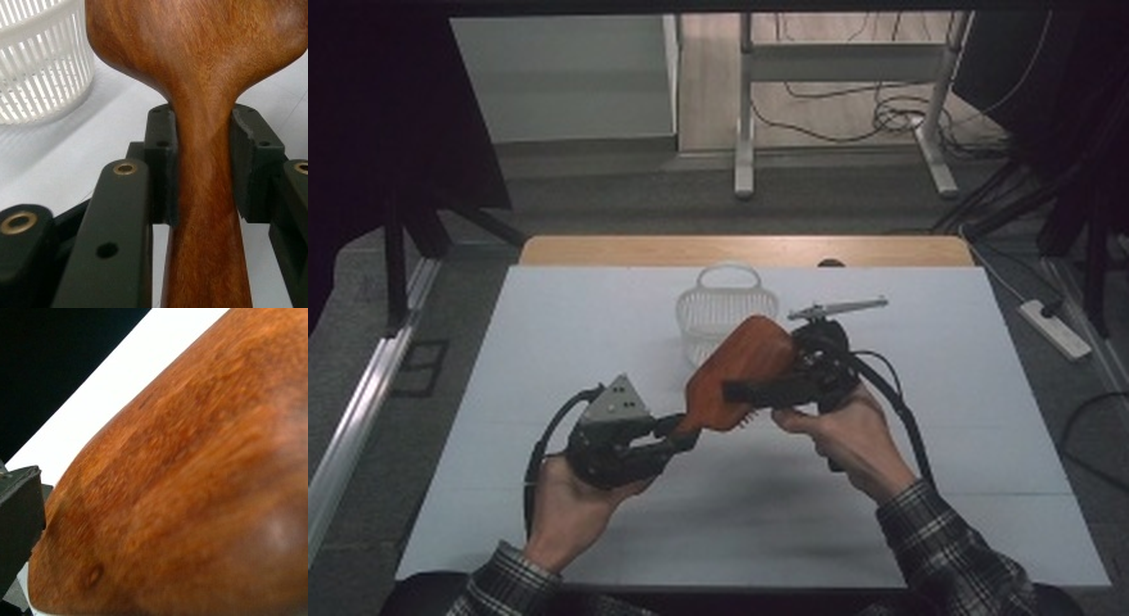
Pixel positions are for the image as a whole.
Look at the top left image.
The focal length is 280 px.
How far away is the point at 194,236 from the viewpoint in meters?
0.085

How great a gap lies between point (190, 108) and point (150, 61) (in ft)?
0.066

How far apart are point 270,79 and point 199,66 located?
26.4 centimetres

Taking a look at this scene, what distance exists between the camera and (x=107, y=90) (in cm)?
29.4

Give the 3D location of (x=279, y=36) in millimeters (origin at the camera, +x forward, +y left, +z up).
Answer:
(92, -43, 41)

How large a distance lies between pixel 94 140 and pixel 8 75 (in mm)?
82

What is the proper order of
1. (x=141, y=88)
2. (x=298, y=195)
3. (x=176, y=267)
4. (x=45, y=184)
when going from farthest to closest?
(x=141, y=88)
(x=45, y=184)
(x=176, y=267)
(x=298, y=195)

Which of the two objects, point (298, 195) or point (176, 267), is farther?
point (176, 267)

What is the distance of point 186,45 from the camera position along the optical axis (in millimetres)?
89

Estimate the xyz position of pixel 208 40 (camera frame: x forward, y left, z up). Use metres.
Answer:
(0.089, -0.018, 0.037)

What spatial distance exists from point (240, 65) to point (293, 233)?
57 mm

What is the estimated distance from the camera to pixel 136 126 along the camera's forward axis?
0.881 feet

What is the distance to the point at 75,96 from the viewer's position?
270mm

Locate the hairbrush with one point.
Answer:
(202,159)

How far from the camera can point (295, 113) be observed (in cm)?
28.7

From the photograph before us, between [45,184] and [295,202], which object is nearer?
[295,202]

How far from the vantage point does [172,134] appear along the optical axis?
87 millimetres

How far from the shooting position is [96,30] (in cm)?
9.3
